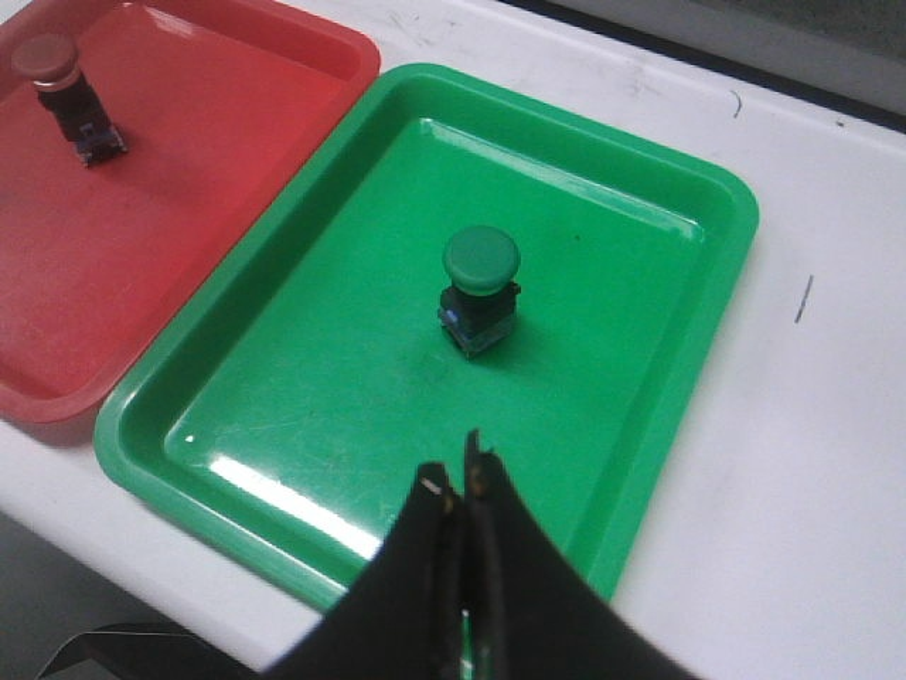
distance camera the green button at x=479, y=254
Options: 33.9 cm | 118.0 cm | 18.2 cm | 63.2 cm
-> 33.9 cm
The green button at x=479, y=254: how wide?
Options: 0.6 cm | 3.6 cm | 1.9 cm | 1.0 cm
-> 3.6 cm
